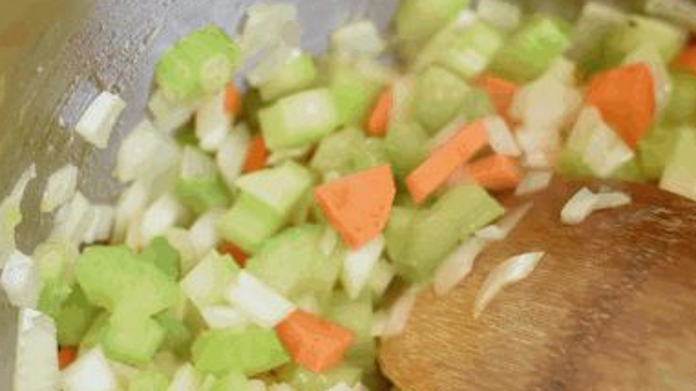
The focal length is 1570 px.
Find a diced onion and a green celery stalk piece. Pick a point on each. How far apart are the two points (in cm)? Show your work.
Diced onion: at (35, 362), depth: about 23.6 cm
Green celery stalk piece: at (125, 282), depth: about 24.5 cm
Gap in the image plane: about 1.7 cm
Depth gap = 24.5 - 23.6 = 0.9 cm
Distance = sqrt(gap in the image plane^2 + depth gap^2) = sqrt(1.7^2 + 0.9^2) = 1.9 cm
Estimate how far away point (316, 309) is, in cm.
25.9
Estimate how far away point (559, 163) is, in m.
0.272
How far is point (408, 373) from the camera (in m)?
0.247
